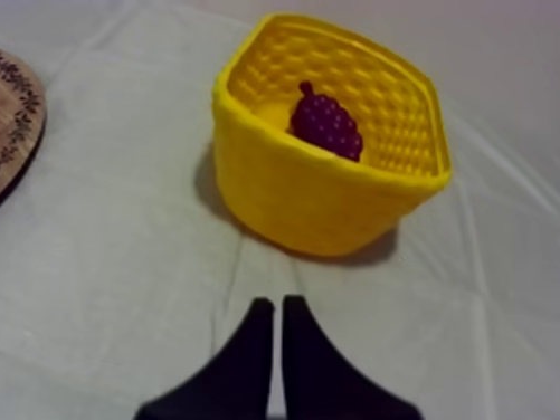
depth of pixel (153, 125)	387 mm
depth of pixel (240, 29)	563 mm
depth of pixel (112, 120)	377 mm
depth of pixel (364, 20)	576 mm
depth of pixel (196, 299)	288 mm
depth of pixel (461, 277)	375 mm
